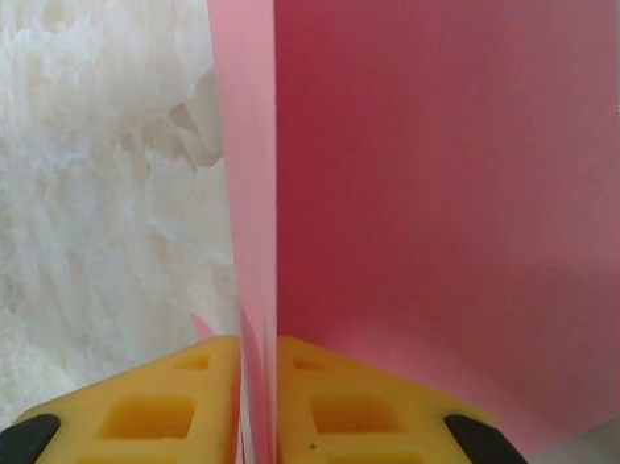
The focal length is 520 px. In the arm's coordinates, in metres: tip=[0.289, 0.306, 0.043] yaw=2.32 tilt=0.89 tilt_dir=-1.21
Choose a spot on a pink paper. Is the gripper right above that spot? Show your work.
Pink paper: pixel (451, 191)
Where the gripper would land: (357, 311)
Offset right in the image: about 0.019 m
Offset up in the image: about 0.030 m
Image right, in the arm's axes = (cos(yaw), sin(yaw)) = (cos(2.32), sin(2.32)) = (-0.681, 0.732)
Image up, in the arm's axes = (-sin(yaw), cos(yaw)) = (-0.732, -0.681)
Move = offset right * image right + offset up * image up = 0.019 * (-0.681, 0.732) + 0.030 * (-0.732, -0.681) = (-0.035, -0.007) m
New position = tip + move = (0.289, 0.306) + (-0.035, -0.007) = (0.254, 0.299) m
Distance to move = sqrt((-0.035)^2 + (-0.007)^2) = 0.036 m
Lined up (within 0.02 m)? 0.036 >= 0.02, so no
